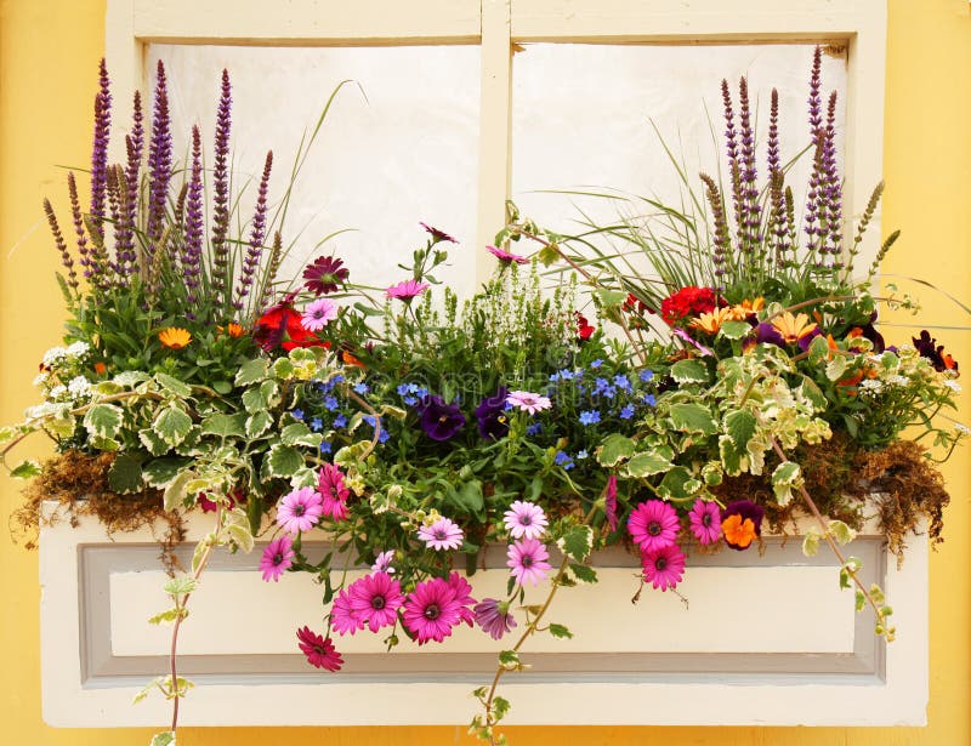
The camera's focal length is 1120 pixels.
Which one is more in the foreground, the purple salvia spike at pixel (222, 197) or the pink daisy flower at pixel (431, 610)? the pink daisy flower
In this picture, how far from the camera is the window box planter at pixel (605, 665), in cm? A rough figure will do. 105 centimetres
Range to pixel (967, 118), in cm? A rough figure will do. 124 centimetres
How much more distant from the viewpoint is pixel (875, 66) than pixel (149, 460), in cm? A rough figure will do. 17 centimetres
Tell me the distance from the camera to pixel (171, 342). Answer in cm. A rough figure will do. 104 centimetres
In three-dimensional space, how far apart are the window box planter at pixel (605, 665) and the pink daisy flower at pixel (431, 610), in cm? A rough figure will do. 20 centimetres
